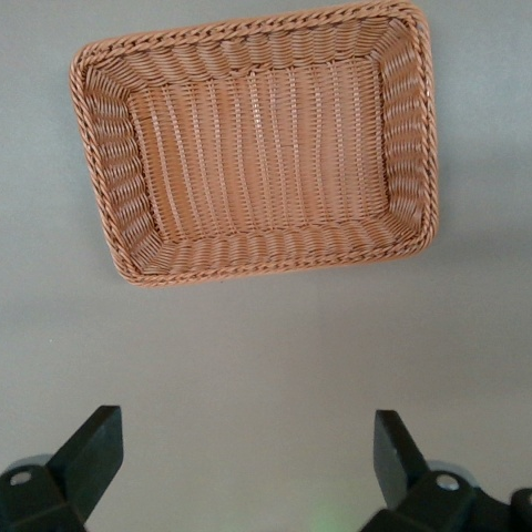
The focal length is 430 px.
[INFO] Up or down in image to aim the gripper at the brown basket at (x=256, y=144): Up.
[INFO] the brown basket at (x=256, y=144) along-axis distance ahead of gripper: 33.2 cm.
